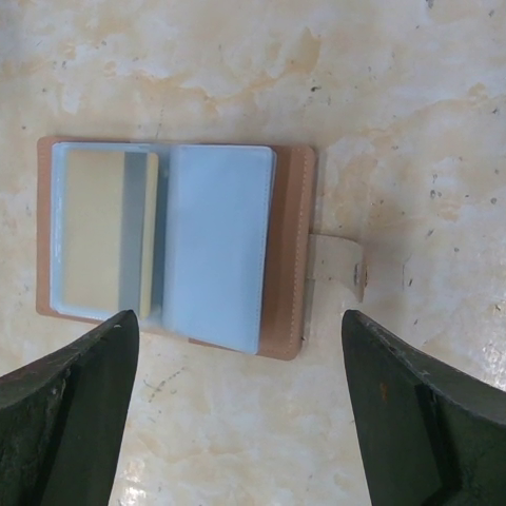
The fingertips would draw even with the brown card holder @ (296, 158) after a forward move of 9.3 cm.
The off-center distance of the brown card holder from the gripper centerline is 2.5 cm right.
